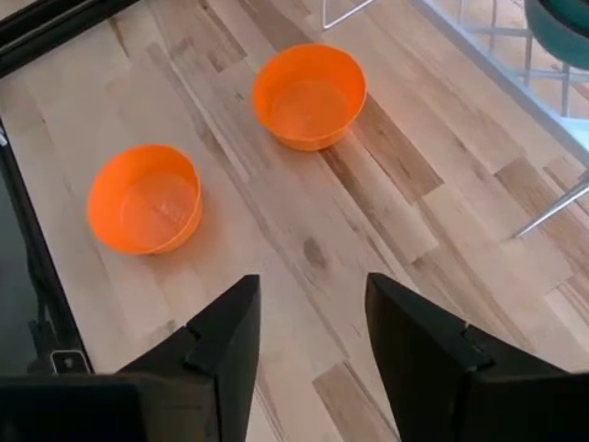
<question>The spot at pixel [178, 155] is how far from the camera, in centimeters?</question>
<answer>About 41.1 cm</answer>
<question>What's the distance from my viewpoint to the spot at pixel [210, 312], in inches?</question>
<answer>About 3.1 in</answer>
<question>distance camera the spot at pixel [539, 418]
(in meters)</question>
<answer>About 0.046 m</answer>
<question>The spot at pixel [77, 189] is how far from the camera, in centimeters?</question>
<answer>About 46.5 cm</answer>
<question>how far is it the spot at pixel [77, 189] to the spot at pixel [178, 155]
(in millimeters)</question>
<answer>About 152 mm</answer>
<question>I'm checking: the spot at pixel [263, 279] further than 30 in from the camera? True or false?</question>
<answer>False</answer>
